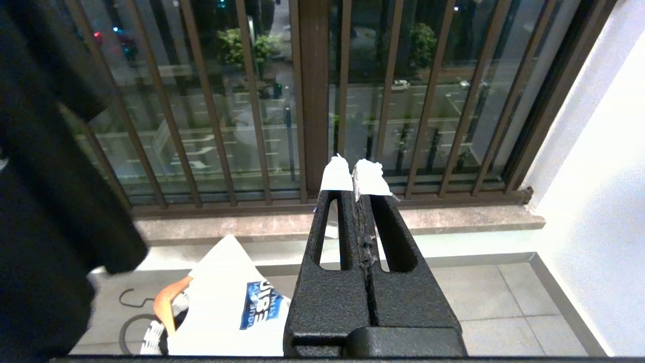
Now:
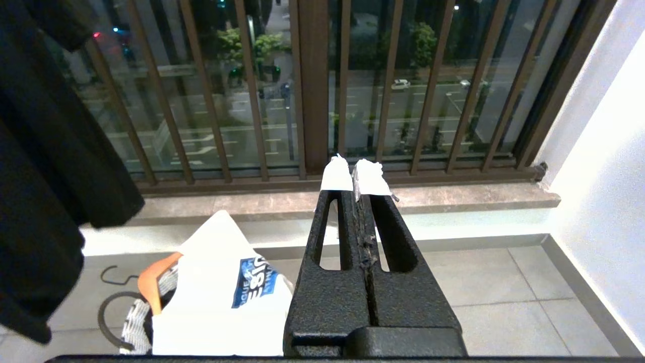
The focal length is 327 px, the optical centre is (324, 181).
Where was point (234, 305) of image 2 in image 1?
[241, 327]
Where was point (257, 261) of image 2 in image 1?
[262, 285]
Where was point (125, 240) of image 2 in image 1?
hidden
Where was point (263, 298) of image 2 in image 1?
[268, 321]
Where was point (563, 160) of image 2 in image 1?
[546, 186]
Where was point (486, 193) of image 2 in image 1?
[475, 215]
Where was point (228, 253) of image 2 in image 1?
[235, 276]
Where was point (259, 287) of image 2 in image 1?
[264, 311]
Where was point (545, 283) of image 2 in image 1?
[532, 299]
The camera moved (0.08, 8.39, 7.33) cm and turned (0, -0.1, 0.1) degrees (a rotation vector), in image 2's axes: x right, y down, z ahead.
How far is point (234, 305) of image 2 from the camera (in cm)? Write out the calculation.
In image 1: (241, 327)
Lens distortion: small
Without the rotation = (241, 327) rotated by (0, 0.1, -0.1) degrees = (242, 327)
Shift in y = 327 − 305 = 22 px
Pixels from centre = 327 − 181 = 146 px
Depth = (focal length × move down − pixels from centre × move ahead) / shift = (327 × 8.39 − 146 × 7.33) / 22 = (2743.53 − 1070.18) / 22 = 1673.35 / 22 = 76.1 cm
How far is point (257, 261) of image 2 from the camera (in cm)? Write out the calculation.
In image 1: (262, 285)
Lens distortion: small
Without the rotation = (262, 285) rotated by (0, 0.1, -0.1) degrees = (263, 285)
Shift in y = 285 − 261 = 24 px
Pixels from centre = 285 − 181 = 104 px
Depth = (focal length × move down − pixels from centre × move ahead) / shift = (327 × 8.39 − 104 × 7.33) / 24 = (2743.53 − 762.32) / 24 = 1981.21 / 24 = 82.6 cm
